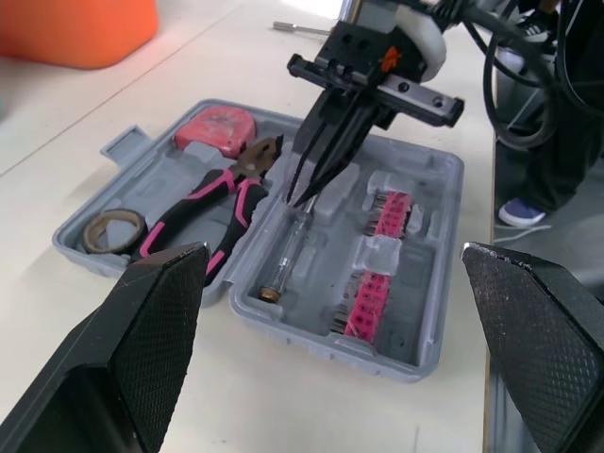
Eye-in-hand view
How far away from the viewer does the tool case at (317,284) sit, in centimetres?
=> Somewhere near 23.3 cm.
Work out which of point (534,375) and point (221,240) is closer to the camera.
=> Point (534,375) is nearer.
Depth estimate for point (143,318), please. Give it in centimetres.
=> About 6.4 cm from the camera.
